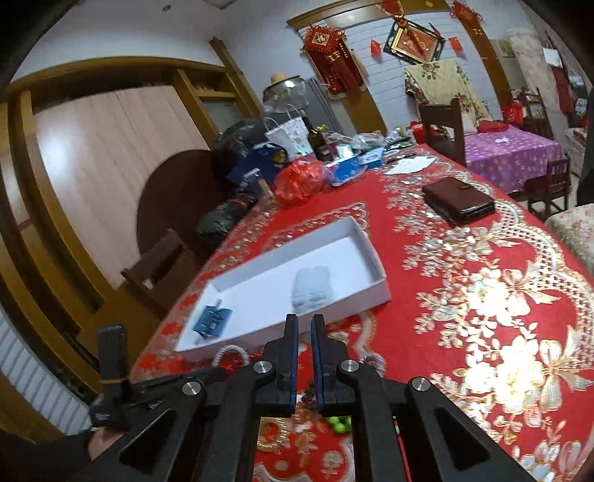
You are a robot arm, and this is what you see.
How far is the surface at 137,145 from me, looking through this camera (metres)?
1.056 meters
The brown wallet at 458,200 from the tray at 352,307, distance (metres)?
0.261 meters
depth from camera for the surface at 332,207
Measure in metres.
0.601 meters
What's the distance to the surface at 307,72 from the camera position (metres)?
2.041 meters
